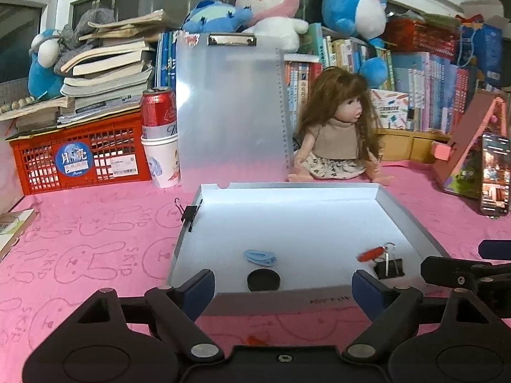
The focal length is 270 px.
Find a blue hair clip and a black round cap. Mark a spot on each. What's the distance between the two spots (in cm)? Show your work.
Blue hair clip: at (260, 256), depth ≈ 29.6 cm
Black round cap: at (263, 280), depth ≈ 26.7 cm
Offset in the image plane ≈ 2.1 cm
Depth offset = 29.6 - 26.7 = 2.9 cm
Straight-line distance = √(offset in the image plane² + depth offset²) = √(2.1² + 2.9²) = 3.6 cm
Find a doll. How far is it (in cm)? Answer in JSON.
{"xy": [340, 137], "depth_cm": 51.9}
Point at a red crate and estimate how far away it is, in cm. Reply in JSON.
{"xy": [82, 155], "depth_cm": 44.2}
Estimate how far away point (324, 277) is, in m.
0.282
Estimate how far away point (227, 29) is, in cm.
46.8
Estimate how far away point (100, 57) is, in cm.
35.8
